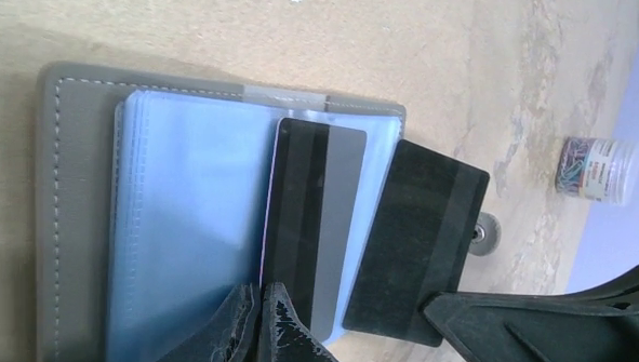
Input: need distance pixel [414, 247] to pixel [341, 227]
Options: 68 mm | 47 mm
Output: 47 mm
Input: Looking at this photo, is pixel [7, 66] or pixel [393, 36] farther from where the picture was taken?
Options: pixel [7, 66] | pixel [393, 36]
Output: pixel [393, 36]
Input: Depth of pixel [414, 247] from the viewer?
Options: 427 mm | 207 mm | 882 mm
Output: 207 mm
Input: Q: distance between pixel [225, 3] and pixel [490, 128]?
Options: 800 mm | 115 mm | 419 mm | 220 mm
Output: 220 mm
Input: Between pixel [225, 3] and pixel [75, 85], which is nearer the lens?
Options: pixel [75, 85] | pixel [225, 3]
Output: pixel [75, 85]
